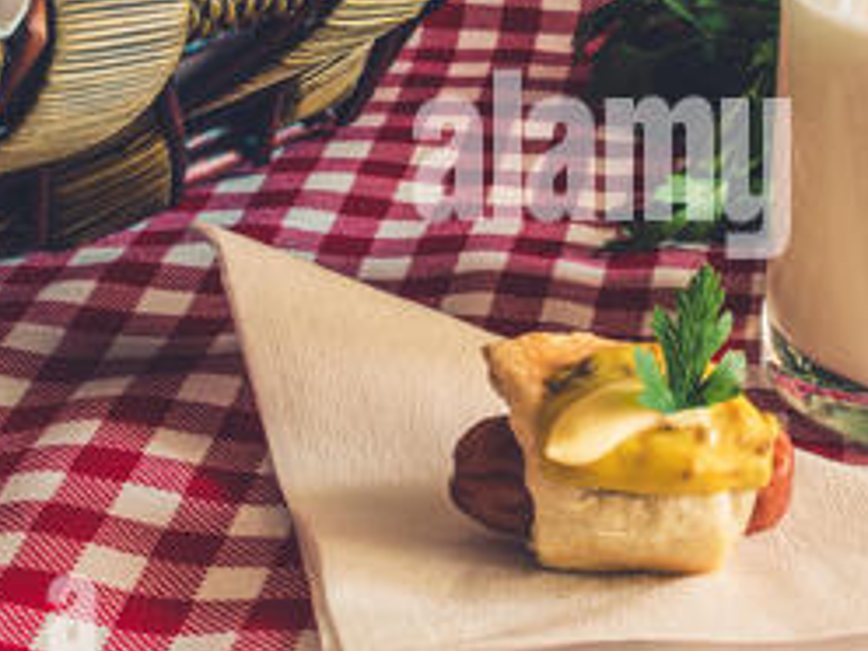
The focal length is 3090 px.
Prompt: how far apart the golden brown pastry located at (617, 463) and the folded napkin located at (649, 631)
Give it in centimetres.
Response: around 2.7 cm

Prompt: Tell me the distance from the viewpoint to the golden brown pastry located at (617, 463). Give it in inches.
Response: around 19.2 in

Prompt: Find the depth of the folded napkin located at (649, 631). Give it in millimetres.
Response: around 482 mm

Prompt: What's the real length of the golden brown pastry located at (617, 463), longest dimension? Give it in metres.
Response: around 0.052 m

